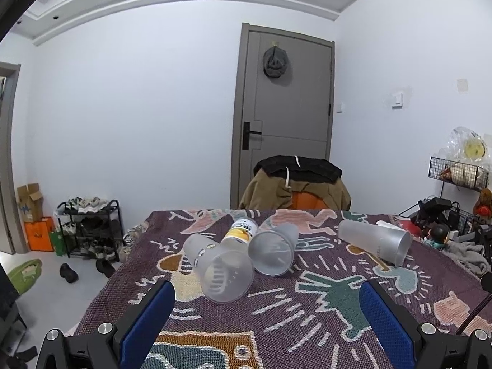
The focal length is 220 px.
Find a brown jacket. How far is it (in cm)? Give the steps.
Location: (266, 192)
Opposite edges: (246, 188), (349, 194)
Apparent size = sqrt((349 - 246)**2 + (194 - 188)**2) = 103 px
Actual size ~ 58.4 cm
Depth = focal length * actual size / apparent size = 220 * 58.4 / 103 = 124.7 cm
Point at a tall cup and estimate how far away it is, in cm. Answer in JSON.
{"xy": [388, 244], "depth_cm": 43.7}
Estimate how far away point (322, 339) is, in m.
0.26
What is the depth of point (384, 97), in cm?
114.9
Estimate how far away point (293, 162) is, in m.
1.26
